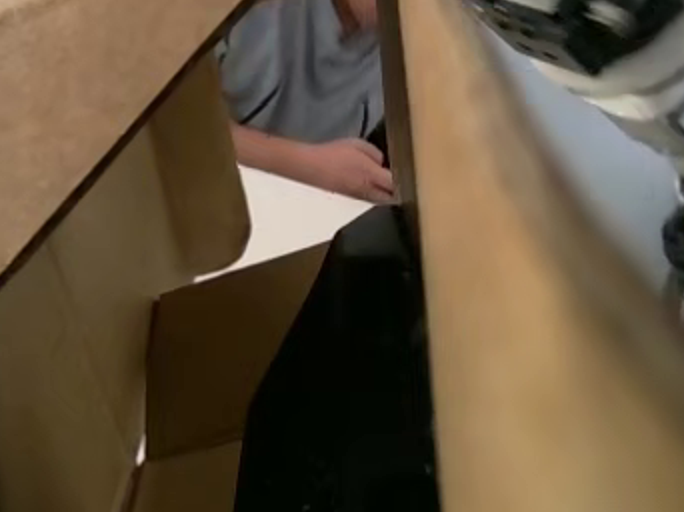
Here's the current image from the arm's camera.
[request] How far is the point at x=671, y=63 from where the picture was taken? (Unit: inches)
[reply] 10.2 inches
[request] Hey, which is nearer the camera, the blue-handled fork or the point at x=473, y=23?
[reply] no blue-handled fork in view
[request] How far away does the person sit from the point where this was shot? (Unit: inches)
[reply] 44.7 inches
